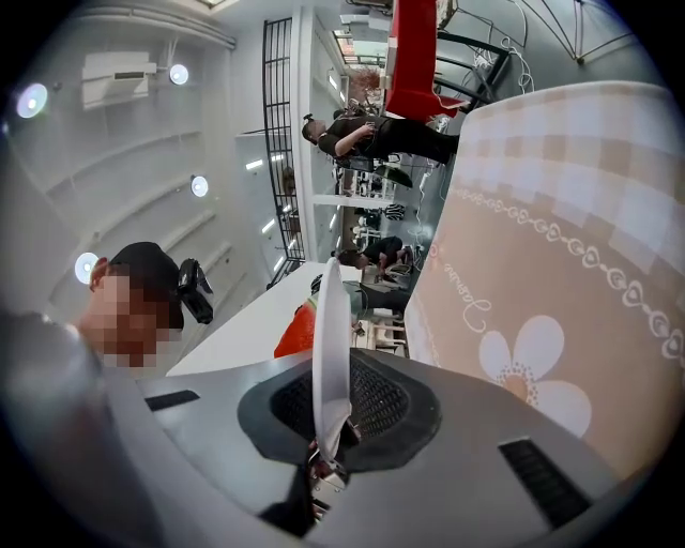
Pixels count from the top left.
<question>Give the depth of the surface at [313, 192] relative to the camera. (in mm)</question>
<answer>4408</answer>
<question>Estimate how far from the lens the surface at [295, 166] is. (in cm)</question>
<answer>391.8</answer>
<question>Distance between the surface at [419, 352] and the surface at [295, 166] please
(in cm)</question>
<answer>487.9</answer>
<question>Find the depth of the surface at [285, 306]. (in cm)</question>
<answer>286.8</answer>
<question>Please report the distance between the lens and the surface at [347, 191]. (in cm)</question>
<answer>467.7</answer>
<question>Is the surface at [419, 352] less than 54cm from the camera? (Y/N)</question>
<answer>Y</answer>
